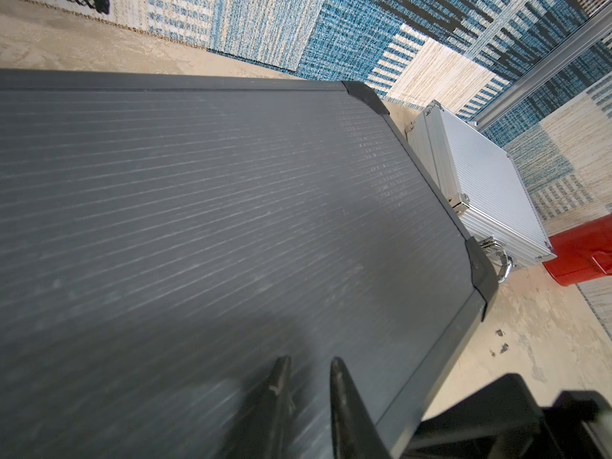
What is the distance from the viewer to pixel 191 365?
8.4 centimetres

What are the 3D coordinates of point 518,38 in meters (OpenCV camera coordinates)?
(0.402, -0.338, 0.467)

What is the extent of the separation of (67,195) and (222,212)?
0.052 m

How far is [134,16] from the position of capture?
272mm

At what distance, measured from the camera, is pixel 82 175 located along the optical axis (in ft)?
0.313

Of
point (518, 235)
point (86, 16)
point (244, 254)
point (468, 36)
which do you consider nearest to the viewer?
point (244, 254)

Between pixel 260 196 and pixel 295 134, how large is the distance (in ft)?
0.186

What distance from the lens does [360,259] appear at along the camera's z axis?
13.9 centimetres

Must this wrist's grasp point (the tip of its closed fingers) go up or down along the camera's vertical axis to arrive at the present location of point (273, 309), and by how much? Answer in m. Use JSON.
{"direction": "up", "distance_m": 0.018}

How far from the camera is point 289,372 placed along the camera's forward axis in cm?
8.7

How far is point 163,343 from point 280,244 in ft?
0.185

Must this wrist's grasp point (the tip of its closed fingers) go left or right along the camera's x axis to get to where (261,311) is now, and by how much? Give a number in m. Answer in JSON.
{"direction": "left", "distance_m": 0.020}

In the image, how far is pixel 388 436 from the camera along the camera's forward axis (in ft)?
0.329

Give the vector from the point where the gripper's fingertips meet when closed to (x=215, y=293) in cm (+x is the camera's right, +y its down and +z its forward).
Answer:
(-3.6, -2.6, 0.2)

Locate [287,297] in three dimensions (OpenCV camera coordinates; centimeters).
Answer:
(-0.8, 2.7, 11.0)

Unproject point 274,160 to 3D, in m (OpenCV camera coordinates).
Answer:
(-0.017, -0.036, 0.142)

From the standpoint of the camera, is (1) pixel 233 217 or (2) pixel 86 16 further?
(2) pixel 86 16

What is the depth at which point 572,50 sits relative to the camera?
1.703 ft

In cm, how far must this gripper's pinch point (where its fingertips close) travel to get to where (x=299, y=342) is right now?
1.1

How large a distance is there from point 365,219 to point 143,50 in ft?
0.914

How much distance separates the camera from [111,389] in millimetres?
74

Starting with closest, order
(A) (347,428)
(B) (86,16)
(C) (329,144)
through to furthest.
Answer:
1. (A) (347,428)
2. (C) (329,144)
3. (B) (86,16)

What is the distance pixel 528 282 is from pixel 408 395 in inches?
16.79

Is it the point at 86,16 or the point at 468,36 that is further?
the point at 468,36

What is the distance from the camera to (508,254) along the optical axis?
37.5cm

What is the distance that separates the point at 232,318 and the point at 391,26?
1.513ft

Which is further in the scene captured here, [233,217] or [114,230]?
[233,217]
